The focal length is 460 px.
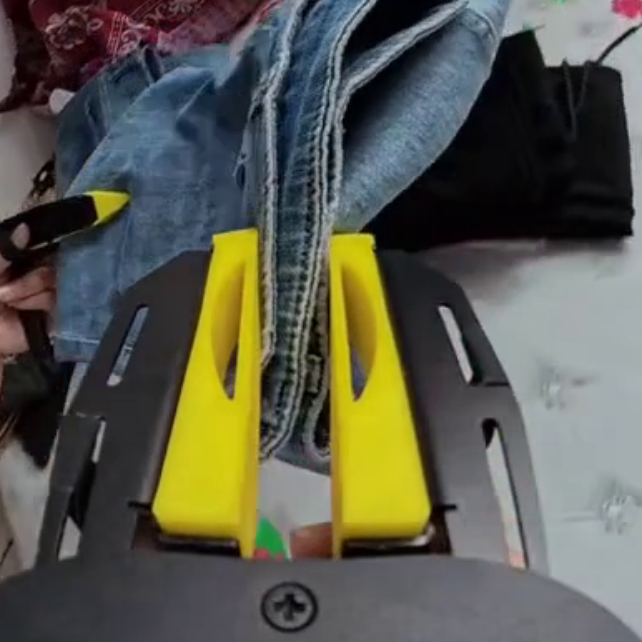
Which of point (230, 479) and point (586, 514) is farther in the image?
point (586, 514)

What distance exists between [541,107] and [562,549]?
14.44 inches

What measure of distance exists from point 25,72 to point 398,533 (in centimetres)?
150.7

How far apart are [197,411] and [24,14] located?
148.4 centimetres

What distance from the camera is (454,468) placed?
2.74 inches

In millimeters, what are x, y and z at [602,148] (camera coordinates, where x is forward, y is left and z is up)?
(387, -278, 154)

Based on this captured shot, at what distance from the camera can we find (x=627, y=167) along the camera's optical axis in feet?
1.227

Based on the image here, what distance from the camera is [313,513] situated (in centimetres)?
43.0

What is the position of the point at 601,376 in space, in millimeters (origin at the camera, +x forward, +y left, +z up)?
(347, -229, -51)

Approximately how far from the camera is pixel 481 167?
38.4cm

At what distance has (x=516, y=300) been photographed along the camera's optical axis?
0.413 m

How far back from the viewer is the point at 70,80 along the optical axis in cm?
98.3

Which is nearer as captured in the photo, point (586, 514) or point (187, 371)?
point (187, 371)

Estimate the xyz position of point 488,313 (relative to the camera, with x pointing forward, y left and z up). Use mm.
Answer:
(423, -156, 4)

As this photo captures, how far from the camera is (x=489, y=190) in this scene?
15.01 inches

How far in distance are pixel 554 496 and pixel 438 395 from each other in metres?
0.327

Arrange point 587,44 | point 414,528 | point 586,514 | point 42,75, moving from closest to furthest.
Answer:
1. point 414,528
2. point 586,514
3. point 587,44
4. point 42,75

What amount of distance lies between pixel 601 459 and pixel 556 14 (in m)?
0.559

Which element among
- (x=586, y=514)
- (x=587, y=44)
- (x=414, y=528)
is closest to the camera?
(x=414, y=528)

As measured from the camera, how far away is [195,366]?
82 mm

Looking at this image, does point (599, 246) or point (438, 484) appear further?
point (599, 246)

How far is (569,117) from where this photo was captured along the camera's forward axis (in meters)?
0.400
